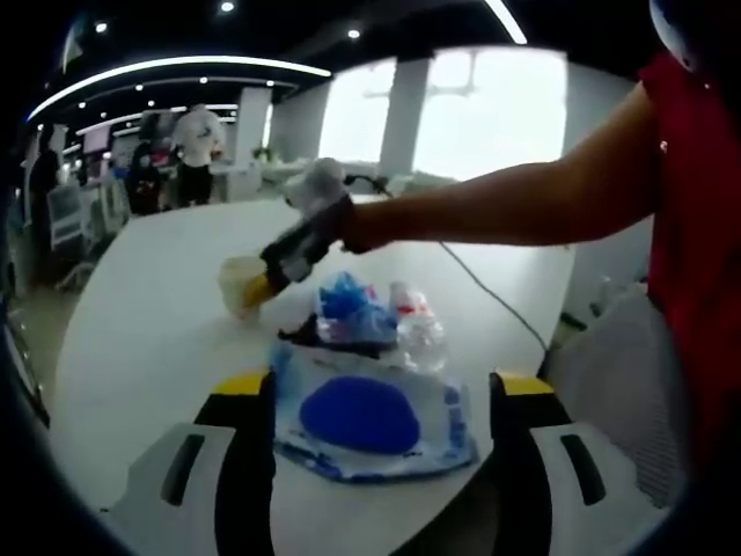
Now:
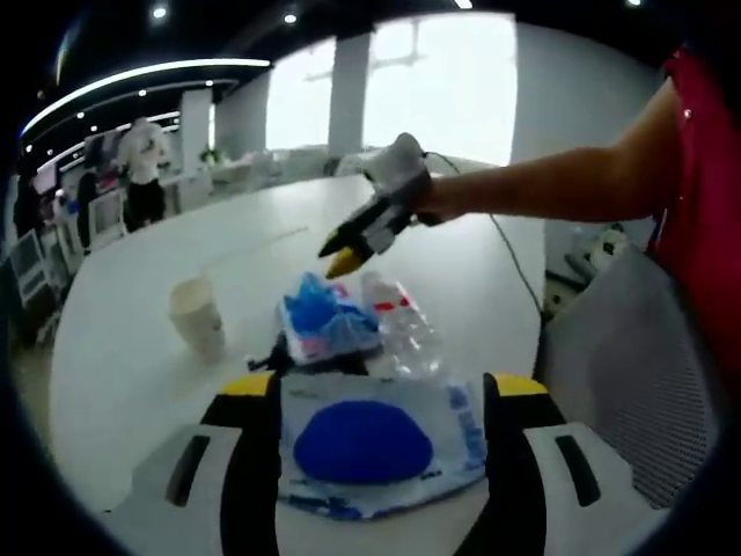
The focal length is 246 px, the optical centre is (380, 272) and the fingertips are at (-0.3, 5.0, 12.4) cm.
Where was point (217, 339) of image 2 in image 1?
[256, 310]
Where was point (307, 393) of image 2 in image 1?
[326, 363]
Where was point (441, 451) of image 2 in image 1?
[427, 436]
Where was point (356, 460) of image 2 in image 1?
[353, 427]
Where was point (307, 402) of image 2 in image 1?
[324, 370]
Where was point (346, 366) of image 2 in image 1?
[362, 351]
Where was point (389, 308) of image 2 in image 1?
[410, 312]
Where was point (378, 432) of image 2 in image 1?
[377, 408]
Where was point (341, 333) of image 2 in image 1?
[365, 325]
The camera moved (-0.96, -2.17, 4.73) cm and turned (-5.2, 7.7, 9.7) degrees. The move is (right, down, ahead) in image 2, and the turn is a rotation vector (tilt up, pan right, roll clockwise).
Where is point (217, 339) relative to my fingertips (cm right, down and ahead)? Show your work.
Match in image 1: (256, 310)
Lens distortion: too large to triangulate
Estimated depth: about 23.1 cm
Right of the camera: about -18.9 cm
Down from the camera: about 7.8 cm
From the fingertips = (right, down, depth) - fingertips = (-18.9, 7.8, 23.1) - (-0.3, 5.0, 12.4) = (-18.6, 2.8, 10.7) cm
If I closed now, would that point be between the fingertips? no
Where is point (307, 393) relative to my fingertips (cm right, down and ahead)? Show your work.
Match in image 1: (326, 363)
Lens distortion: too large to triangulate
Estimated depth: about 19.3 cm
Right of the camera: about -6.5 cm
Down from the camera: about 10.7 cm
From the fingertips = (right, down, depth) - fingertips = (-6.5, 10.7, 19.3) - (-0.3, 5.0, 12.4) = (-6.2, 5.7, 6.9) cm
If I closed now, would that point be between the fingertips? no
